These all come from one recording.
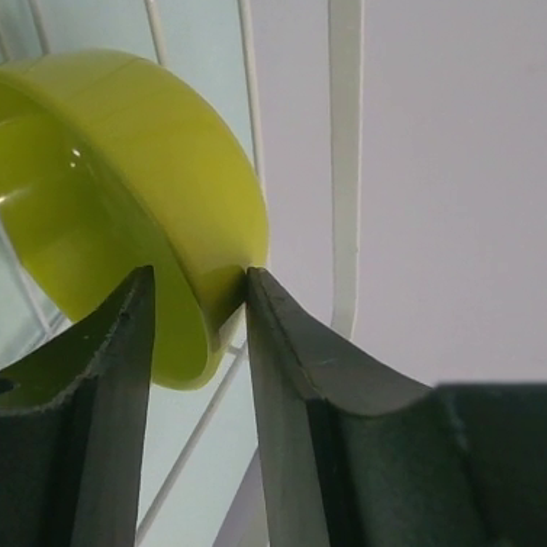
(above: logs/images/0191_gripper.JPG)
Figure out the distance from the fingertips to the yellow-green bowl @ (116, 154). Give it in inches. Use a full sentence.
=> The yellow-green bowl @ (116, 154) lies roughly 1.7 in from the fingertips.
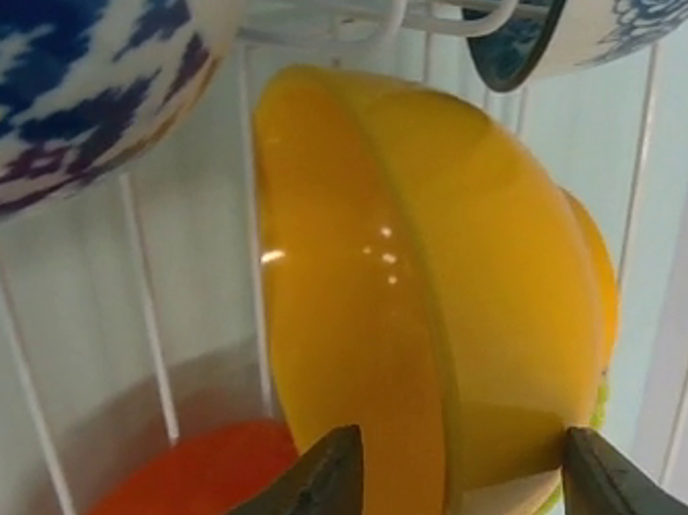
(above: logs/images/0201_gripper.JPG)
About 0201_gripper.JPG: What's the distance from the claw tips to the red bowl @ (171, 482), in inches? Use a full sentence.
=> From the fingertips, the distance to the red bowl @ (171, 482) comes to 3.6 in.
